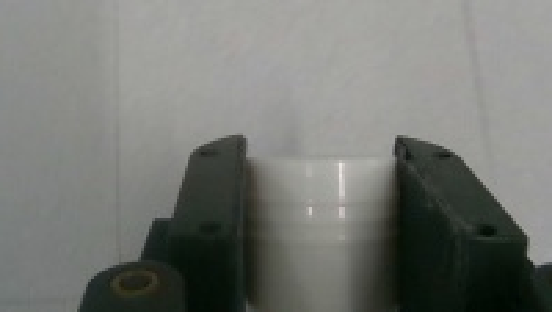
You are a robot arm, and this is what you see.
point 62,51 z-depth (meters)	0.141
distance between the glue stick seen at 321,291 and point 467,109 (meters)	0.084
the glue stick seen at 321,291 distance from viewpoint (meters)	0.090
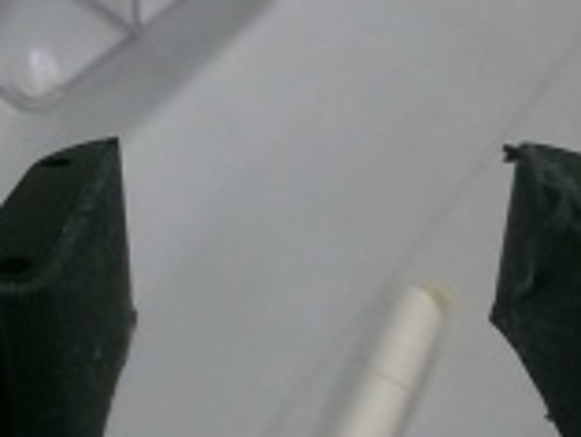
point 408,427 z-depth (meters)	0.185
distance between point 264,346 and point 408,427 (meters)	0.039
point 383,235 distance from viewpoint (meters)	0.216
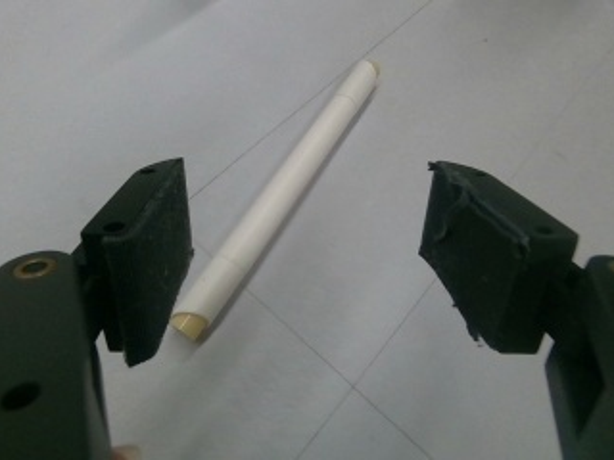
the white pen seen at 286,192 z-depth (meters)	0.164
distance between the white pen seen at 286,192 and point 196,135 (meters)	0.050
point 478,56 distance from viewpoint (meters)	0.221
